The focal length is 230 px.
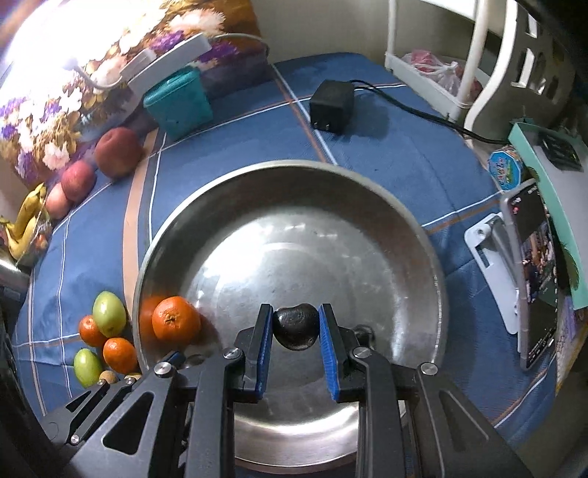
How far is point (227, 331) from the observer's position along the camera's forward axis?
0.166 meters

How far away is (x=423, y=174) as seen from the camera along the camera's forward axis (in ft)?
0.624

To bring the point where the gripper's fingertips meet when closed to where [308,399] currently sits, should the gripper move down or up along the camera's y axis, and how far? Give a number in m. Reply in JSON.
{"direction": "down", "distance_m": 0.070}

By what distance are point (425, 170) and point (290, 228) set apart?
0.153m

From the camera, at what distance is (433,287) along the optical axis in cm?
12.7

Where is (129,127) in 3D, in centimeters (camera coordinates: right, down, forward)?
(-28.1, -21.5, 26.6)

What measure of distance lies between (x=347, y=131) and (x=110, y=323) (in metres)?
0.313

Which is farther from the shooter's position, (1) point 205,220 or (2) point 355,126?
(2) point 355,126

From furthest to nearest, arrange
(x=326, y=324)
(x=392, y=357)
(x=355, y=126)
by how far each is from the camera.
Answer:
1. (x=355, y=126)
2. (x=392, y=357)
3. (x=326, y=324)

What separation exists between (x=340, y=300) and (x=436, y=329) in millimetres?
73

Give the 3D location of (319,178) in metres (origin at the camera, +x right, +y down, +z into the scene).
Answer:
(0.021, -0.058, 0.171)

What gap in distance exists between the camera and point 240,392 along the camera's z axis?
0.211 ft

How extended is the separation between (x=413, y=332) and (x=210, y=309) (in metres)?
0.157

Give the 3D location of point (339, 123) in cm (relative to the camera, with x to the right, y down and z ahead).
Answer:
(4.8, -13.6, 20.6)

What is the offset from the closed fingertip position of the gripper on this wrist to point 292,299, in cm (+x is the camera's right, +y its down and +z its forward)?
(-0.2, -0.2, 3.9)

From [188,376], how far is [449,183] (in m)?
0.258

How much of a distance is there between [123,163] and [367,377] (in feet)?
1.162

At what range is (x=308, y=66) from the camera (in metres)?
0.294

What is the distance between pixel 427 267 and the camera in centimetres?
13.2

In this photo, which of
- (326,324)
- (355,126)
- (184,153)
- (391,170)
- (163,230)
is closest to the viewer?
(326,324)

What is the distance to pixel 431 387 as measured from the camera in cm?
5.5

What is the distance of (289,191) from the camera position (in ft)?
0.601

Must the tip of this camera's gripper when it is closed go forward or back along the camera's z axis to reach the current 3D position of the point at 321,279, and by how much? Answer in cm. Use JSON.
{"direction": "forward", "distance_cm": 4.1}

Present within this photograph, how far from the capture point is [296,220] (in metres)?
0.188

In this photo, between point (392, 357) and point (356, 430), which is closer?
point (356, 430)

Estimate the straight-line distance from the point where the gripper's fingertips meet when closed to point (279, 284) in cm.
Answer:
4.8

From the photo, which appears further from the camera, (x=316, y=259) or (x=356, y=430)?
(x=316, y=259)
